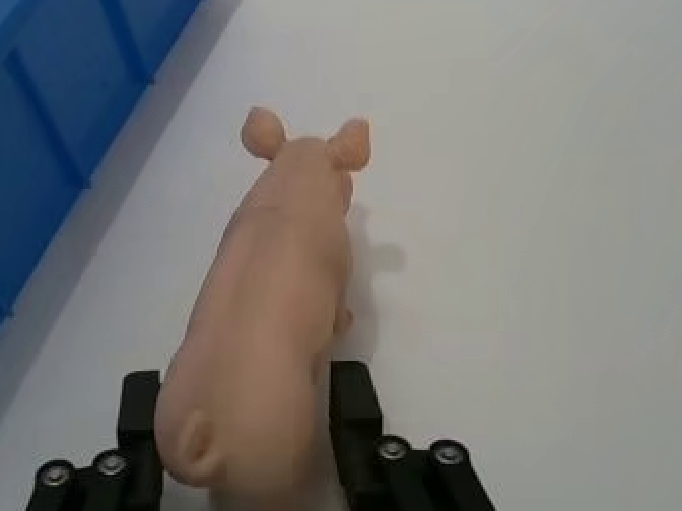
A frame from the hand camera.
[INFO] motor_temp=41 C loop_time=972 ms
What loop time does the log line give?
972 ms
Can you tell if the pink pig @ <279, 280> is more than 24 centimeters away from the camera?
no
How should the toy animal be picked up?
Gently, by the sides of its body.
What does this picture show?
A pink toy pig stands between two black gripper fingers on a white surface, with part of a blue plastic object in the corner.
